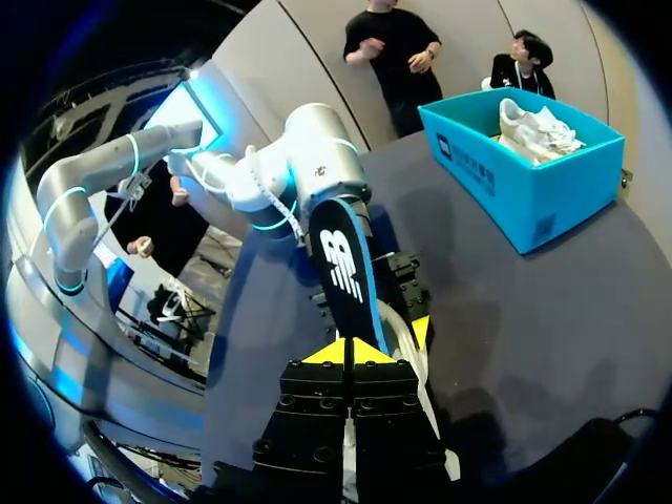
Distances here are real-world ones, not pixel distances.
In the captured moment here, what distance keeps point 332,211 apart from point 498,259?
250mm

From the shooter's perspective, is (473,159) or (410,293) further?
(473,159)

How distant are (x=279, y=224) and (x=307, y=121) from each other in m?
0.176

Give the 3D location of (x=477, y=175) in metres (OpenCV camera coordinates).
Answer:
(0.206, -0.134, 0.299)

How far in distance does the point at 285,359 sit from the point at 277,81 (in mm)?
1629

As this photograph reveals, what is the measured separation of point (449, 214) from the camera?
360 millimetres

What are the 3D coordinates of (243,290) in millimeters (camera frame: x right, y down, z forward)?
(-271, 81, 510)

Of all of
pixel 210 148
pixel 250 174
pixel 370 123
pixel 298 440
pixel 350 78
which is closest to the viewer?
pixel 298 440

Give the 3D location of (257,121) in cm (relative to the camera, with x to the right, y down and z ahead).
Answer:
(-76.6, -113.4, 145.8)

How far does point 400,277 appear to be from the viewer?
9.30 inches

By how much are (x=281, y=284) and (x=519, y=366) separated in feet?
1.444

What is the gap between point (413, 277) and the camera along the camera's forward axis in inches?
9.41

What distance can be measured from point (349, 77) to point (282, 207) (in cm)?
128.3

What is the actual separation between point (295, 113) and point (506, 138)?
45.3 cm

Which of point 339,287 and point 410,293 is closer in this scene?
point 339,287

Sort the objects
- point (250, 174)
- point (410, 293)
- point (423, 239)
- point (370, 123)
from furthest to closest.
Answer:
1. point (370, 123)
2. point (423, 239)
3. point (250, 174)
4. point (410, 293)

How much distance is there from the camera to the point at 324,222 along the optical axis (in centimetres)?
17.0

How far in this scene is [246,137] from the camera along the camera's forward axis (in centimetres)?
151.0

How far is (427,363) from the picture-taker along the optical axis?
22.7 centimetres

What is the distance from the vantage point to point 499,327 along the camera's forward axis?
0.696 ft

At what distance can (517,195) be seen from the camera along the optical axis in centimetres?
20.6

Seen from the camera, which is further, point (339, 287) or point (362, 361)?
point (339, 287)

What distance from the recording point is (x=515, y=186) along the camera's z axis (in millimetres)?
202
